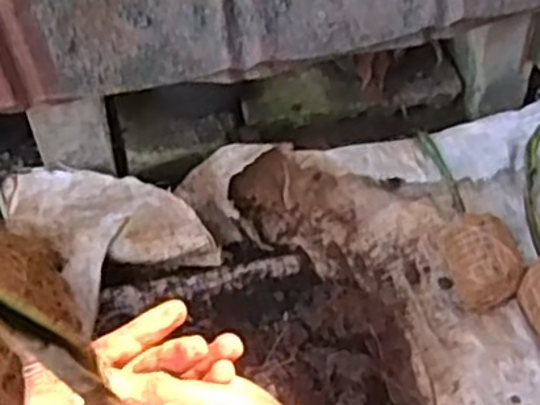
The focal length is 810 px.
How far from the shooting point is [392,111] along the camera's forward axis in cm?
100.2

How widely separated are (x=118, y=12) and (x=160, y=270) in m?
0.328

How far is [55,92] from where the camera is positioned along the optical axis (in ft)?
2.365

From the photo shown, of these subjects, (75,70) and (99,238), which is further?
(99,238)

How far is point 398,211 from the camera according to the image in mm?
924

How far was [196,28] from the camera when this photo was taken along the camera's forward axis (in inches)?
27.89

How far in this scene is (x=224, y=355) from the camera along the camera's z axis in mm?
415

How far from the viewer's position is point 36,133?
2.820ft

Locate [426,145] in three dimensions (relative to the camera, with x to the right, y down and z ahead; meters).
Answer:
(0.192, -0.070, 0.984)

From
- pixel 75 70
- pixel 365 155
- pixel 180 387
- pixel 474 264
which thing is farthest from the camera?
pixel 365 155

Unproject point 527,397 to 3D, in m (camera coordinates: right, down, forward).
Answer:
(0.250, 0.189, 0.784)

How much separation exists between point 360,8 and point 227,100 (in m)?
0.307

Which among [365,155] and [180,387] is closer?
[180,387]

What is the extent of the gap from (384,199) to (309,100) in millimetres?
154

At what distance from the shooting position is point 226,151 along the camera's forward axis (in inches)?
35.50

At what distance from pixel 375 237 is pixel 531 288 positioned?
179 millimetres

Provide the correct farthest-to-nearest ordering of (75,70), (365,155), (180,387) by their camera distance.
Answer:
1. (365,155)
2. (75,70)
3. (180,387)

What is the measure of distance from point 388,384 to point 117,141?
409 mm

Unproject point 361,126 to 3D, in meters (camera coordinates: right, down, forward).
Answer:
(0.115, -0.095, 1.002)

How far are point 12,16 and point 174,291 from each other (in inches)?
13.41

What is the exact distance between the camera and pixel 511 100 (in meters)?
1.000

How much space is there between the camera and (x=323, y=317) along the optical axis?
0.837 metres

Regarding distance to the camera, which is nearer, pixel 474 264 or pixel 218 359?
pixel 218 359
